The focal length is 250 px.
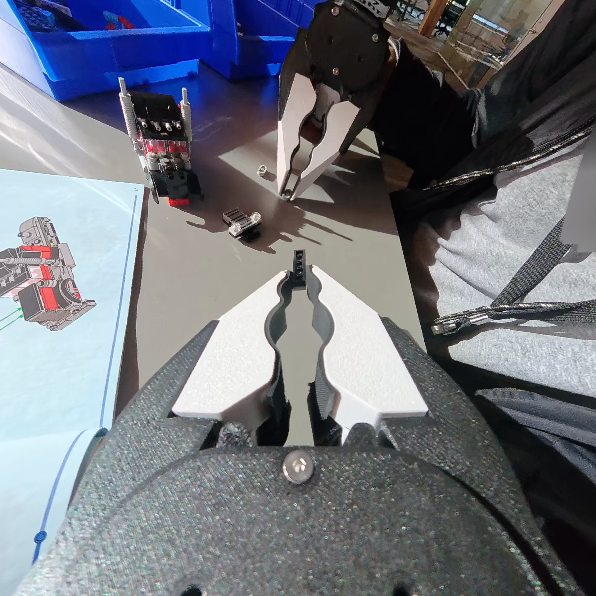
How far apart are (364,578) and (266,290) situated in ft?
0.297

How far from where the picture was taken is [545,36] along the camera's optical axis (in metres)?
0.254

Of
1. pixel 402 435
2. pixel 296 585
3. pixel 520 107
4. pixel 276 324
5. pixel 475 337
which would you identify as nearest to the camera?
pixel 296 585

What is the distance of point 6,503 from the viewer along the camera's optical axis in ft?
0.286

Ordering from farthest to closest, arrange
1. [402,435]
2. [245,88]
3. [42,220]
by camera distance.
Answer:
[245,88], [42,220], [402,435]

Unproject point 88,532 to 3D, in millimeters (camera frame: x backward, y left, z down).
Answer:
(-45, 38, 42)

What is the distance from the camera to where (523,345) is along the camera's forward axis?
196mm

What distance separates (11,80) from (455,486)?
43.1cm

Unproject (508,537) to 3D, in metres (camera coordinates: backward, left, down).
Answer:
(-0.043, -0.036, 0.041)

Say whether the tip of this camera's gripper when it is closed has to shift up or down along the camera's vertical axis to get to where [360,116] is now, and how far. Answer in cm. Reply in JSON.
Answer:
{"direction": "up", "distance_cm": 15.5}

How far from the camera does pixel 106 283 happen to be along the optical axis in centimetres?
16.6

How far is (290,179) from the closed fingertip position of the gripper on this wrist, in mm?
180

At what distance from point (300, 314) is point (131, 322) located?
0.114m

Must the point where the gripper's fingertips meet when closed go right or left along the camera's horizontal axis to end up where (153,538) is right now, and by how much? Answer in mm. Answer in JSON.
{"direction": "left", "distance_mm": 24}

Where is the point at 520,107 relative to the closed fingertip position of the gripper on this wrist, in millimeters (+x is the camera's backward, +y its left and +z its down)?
(-129, -250, -198)

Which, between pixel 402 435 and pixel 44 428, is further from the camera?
pixel 44 428

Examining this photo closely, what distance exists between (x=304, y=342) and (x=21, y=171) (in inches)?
9.90

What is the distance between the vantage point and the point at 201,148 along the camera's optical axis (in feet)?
0.883

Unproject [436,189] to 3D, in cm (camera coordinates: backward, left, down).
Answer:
(-30.4, -16.8, -13.2)

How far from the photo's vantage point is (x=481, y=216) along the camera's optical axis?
0.262 m

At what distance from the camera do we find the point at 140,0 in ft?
1.048

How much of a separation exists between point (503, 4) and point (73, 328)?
6947 millimetres

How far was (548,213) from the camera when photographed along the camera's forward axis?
7.96 inches

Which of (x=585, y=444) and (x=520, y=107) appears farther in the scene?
(x=520, y=107)

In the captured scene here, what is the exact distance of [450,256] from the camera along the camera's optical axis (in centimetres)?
28.3

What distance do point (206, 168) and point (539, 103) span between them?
1.051 feet

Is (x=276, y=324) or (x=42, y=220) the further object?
(x=42, y=220)
